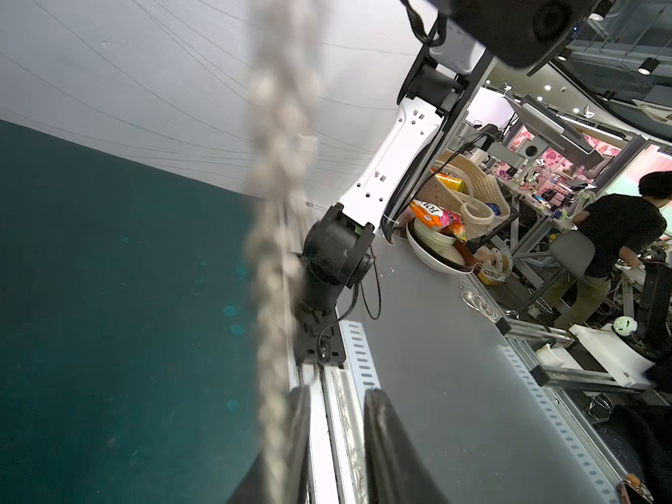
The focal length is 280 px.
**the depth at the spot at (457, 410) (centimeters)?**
40.7 centimeters

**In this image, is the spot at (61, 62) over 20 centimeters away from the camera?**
yes

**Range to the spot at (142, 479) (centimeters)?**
22.3 centimeters

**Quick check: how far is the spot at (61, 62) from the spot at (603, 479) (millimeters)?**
1053 millimeters

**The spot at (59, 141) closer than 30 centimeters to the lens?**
no

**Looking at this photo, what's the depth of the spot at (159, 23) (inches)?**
17.6 inches

